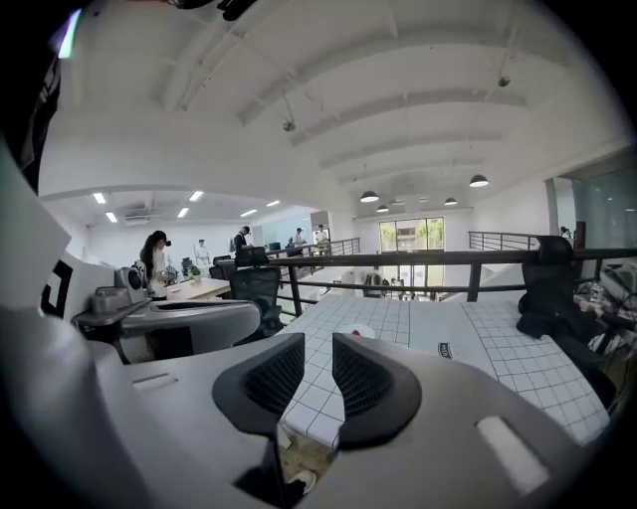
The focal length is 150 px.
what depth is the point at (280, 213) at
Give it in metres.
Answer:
~6.30m
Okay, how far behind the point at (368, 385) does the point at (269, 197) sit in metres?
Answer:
~2.97m
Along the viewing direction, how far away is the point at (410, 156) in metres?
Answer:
~3.70m
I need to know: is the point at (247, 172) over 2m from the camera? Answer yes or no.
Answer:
yes
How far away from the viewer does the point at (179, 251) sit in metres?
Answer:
~4.80m
